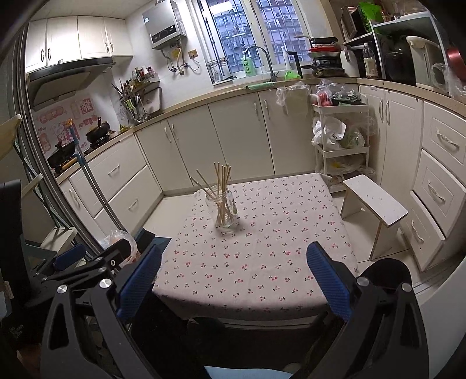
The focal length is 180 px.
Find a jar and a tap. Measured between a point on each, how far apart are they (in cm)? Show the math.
Jar: pixel (222, 207), depth ≈ 52.4 cm
Tap: pixel (272, 74), depth ≈ 128.7 cm
Gap in the image plane ≈ 115.3 cm
Depth gap = 128.7 − 52.4 = 76.3 cm
Total distance = √(gap in the image plane² + depth gap²) = √(115.3² + 76.3²) = 138.3 cm
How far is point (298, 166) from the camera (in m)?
1.342
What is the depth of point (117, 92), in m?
1.502
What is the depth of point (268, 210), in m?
0.575
